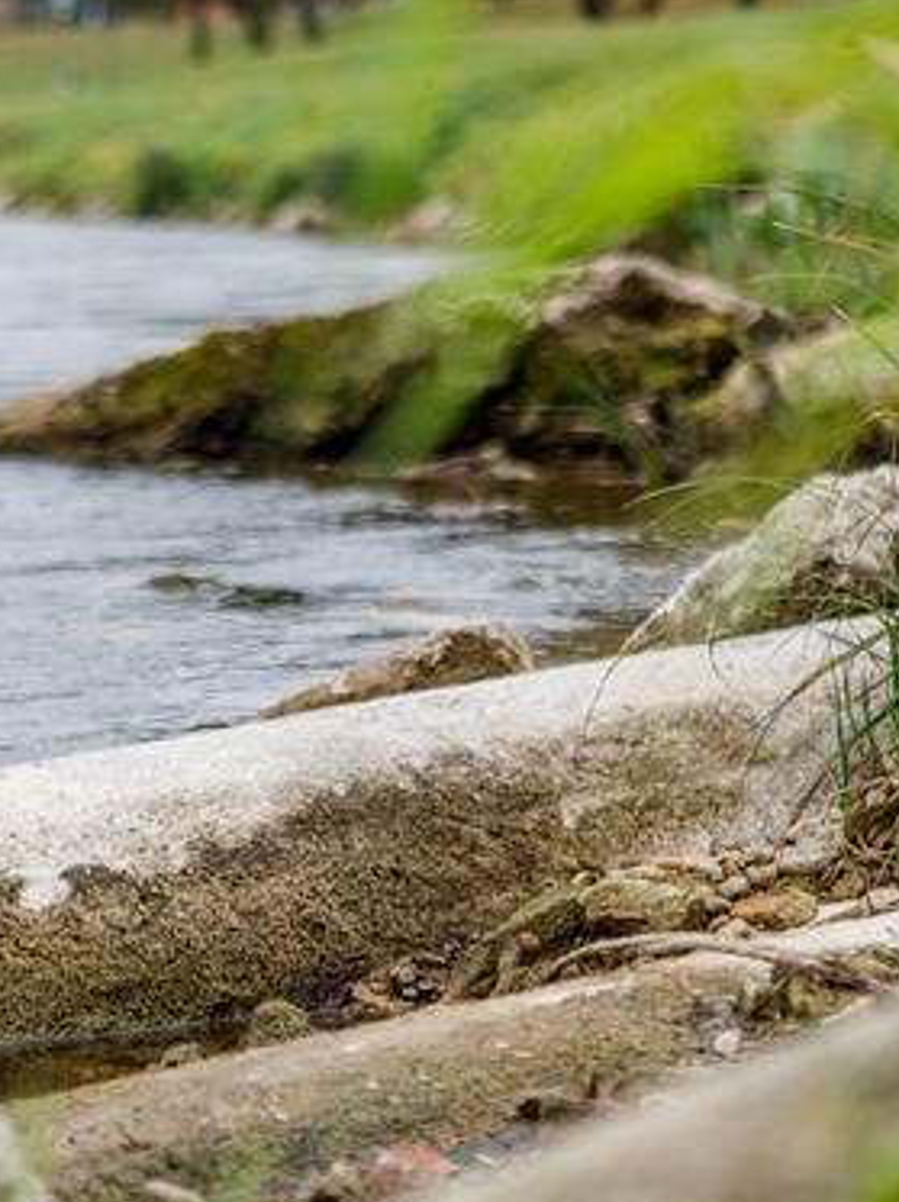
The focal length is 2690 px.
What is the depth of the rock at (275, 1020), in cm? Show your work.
Edges: (243, 1040), (313, 1021)
Actual span ≈ 13.0 cm
Span in pixels = √((313 - 243)² + (1040 - 1021)²) = 73 px
Distance from the camera = focal length · actual span / span in pixels = 2690 · 13.0 / 73 = 479.0 cm
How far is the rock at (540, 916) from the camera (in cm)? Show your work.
Edges: (485, 936), (582, 910)
Actual span ≈ 18.8 cm
Span in pixels = √((582 - 485)² + (936 - 910)²) = 100 px
Distance from the camera = focal length · actual span / span in pixels = 2690 · 18.8 / 100 = 505.7 cm
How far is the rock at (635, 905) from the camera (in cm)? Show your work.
Edges: (579, 905), (705, 905)
Actual span ≈ 23.6 cm
Span in pixels = 705 - 579 = 126 px
Distance from the camera = focal length · actual span / span in pixels = 2690 · 23.6 / 126 = 503.8 cm
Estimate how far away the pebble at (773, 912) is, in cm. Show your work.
Edges: (729, 913), (818, 907)
Actual span ≈ 16.2 cm
Span in pixels = √((818 - 729)² + (913 - 907)²) = 89 px
Distance from the camera = focal length · actual span / span in pixels = 2690 · 16.2 / 89 = 489.6 cm
